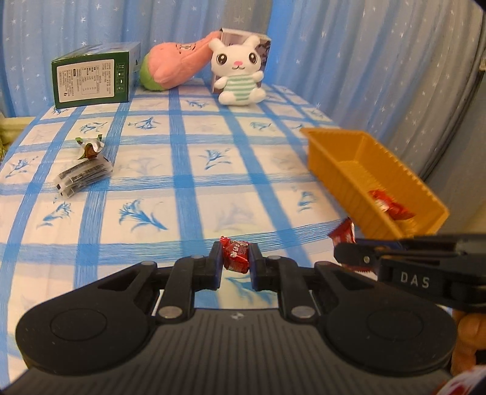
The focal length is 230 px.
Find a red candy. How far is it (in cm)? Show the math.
Pixel: (235, 251)
Edge pixels: (234, 240), (234, 271)
Span in pixels = 271 − 240 = 31 px
True span ≈ 2.0 cm
Depth = focal length × true span ÷ span in pixels = 230 × 2.0 ÷ 31 = 14.8 cm
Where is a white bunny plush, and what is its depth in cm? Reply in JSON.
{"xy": [237, 63], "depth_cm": 46.9}
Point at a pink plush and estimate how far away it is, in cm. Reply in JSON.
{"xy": [171, 63], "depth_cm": 47.8}
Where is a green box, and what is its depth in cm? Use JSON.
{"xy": [91, 74], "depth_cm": 38.5}
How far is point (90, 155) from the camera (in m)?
0.27
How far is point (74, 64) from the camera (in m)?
0.35
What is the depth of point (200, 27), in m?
0.67
